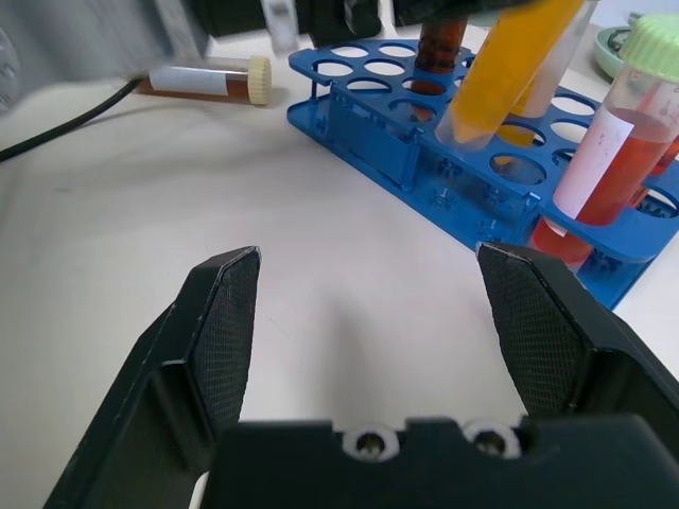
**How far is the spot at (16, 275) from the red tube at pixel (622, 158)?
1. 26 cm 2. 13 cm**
1. 26 cm

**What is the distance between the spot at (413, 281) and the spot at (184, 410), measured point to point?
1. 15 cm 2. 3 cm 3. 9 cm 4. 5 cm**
1. 15 cm

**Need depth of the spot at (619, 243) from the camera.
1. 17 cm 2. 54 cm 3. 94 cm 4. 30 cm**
1. 17 cm

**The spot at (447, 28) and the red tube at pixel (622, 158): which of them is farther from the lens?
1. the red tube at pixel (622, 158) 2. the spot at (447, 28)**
2. the spot at (447, 28)

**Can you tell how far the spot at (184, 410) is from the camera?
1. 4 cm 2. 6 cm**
2. 6 cm

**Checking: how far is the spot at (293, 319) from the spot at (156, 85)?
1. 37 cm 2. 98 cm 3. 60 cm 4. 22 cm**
4. 22 cm

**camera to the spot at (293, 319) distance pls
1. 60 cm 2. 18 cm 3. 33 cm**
2. 18 cm

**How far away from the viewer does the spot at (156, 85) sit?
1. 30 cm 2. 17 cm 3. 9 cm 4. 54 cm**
1. 30 cm

